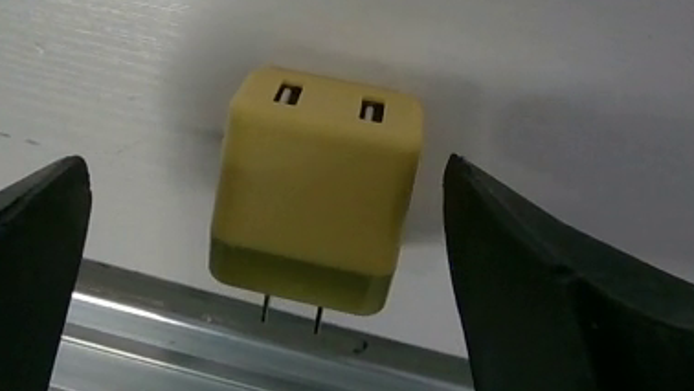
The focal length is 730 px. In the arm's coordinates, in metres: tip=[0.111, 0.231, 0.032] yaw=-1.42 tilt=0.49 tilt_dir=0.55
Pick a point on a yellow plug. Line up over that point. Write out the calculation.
Yellow plug: pixel (320, 158)
Spot straight below the gripper: (262, 179)
Error right in the picture ~ 0.012 m
Error up in the picture ~ 0.006 m
Picture right, in the arm's axes = (cos(yaw), sin(yaw)) = (cos(-1.42), sin(-1.42)) = (0.150, -0.989)
Picture up, in the arm's axes = (-sin(yaw), cos(yaw)) = (0.989, 0.150)
Move = error right * picture right + error up * picture up = 0.012 * (0.150, -0.989) + 0.006 * (0.989, 0.150) = (0.008, -0.011) m
Goal = tip + move = (0.111, 0.231) + (0.008, -0.011) = (0.119, 0.220) m
Length of the move = sqrt(0.008**2 + (-0.011)**2) = 0.014 m
Lined up before the move (within 0.02 m)? 0.014 < 0.02, so yes
